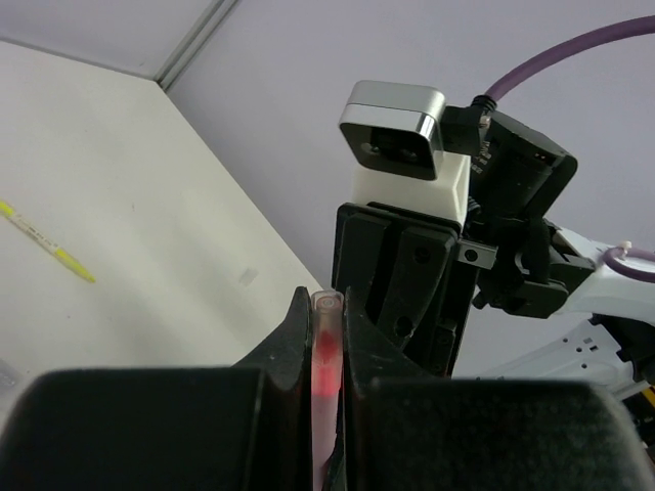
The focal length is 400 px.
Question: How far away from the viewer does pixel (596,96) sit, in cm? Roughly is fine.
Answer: 65

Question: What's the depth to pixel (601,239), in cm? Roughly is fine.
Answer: 69

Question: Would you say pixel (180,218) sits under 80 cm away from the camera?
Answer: yes

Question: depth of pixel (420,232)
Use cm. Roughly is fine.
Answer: 18

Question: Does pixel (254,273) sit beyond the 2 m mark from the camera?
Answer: no

